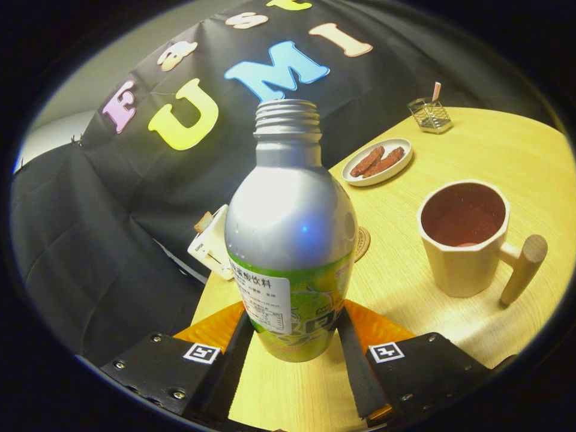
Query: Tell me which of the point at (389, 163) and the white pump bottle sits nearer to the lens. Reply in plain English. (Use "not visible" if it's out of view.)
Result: not visible
